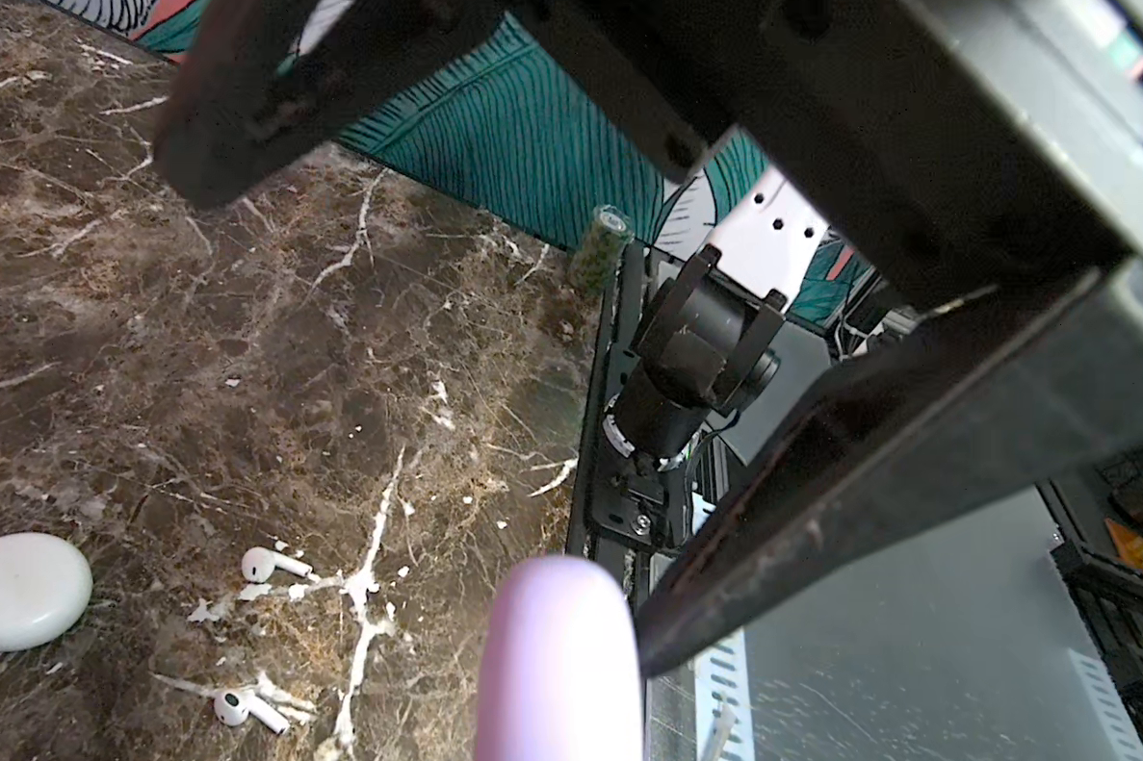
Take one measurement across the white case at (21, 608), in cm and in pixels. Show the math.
True size ≈ 4.8 cm
Edge pixels: (2, 537), (32, 647)
Size in pixels = √((32 - 2)² + (647 - 537)²) = 114 px
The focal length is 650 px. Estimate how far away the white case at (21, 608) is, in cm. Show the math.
Depth = focal length × true size / size in pixels = 650 × 4.8 / 114 = 27.4 cm
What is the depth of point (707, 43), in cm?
11.4
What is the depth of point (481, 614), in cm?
37.1
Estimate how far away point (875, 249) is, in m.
0.12
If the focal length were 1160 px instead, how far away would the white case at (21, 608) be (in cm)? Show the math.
Depth = focal length × true size / size in pixels = 1160 × 4.8 / 114 = 48.8 cm
